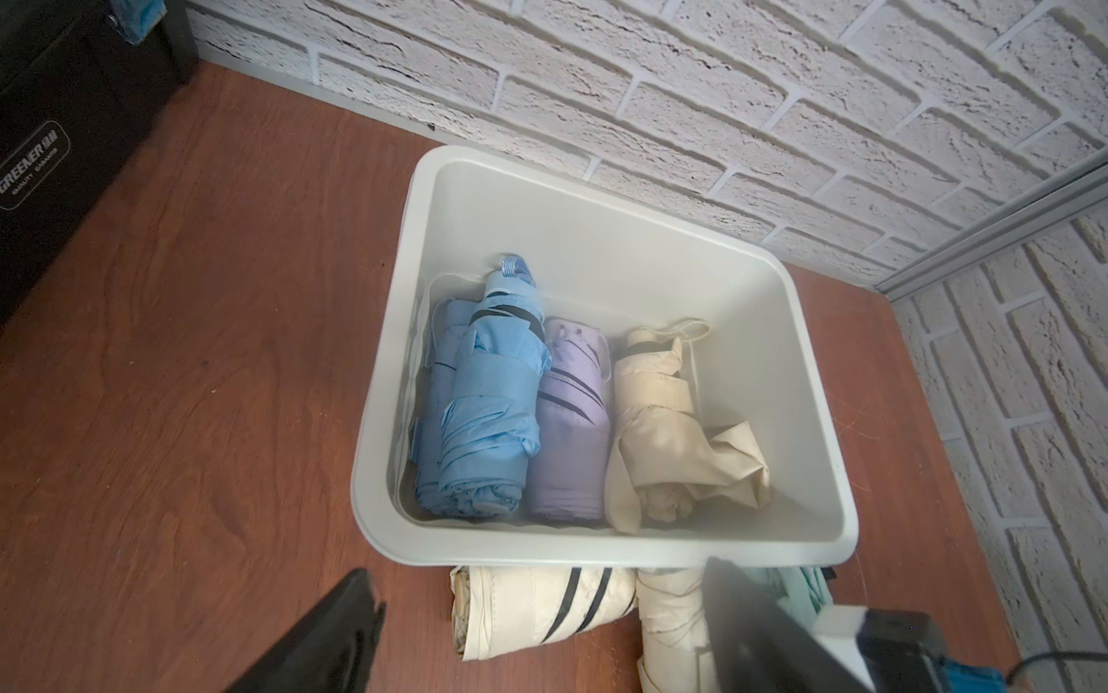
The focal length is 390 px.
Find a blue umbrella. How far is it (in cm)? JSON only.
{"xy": [490, 429], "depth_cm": 23.1}
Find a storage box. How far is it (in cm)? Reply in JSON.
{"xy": [625, 265], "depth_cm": 32.4}
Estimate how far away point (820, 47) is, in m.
0.386
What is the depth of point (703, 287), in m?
0.350
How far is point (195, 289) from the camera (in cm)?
29.2
